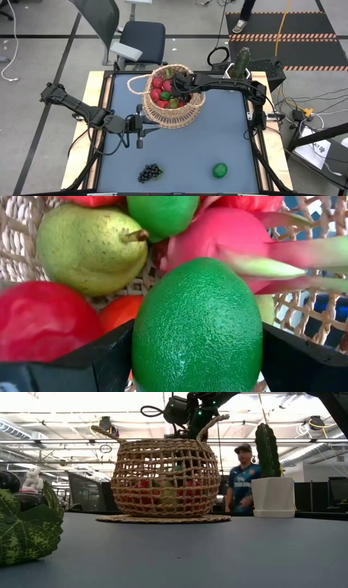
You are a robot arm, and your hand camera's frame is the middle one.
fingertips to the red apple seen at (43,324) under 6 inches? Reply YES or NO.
YES.

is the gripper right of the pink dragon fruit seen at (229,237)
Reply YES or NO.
NO.

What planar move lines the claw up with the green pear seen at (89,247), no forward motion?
2.5 inches to the left, then 1.8 inches up.

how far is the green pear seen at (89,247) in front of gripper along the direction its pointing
About 0.6 inches.

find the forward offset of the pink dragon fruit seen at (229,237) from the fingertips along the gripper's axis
About 1.1 inches.

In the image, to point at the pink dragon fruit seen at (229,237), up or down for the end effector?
Up.

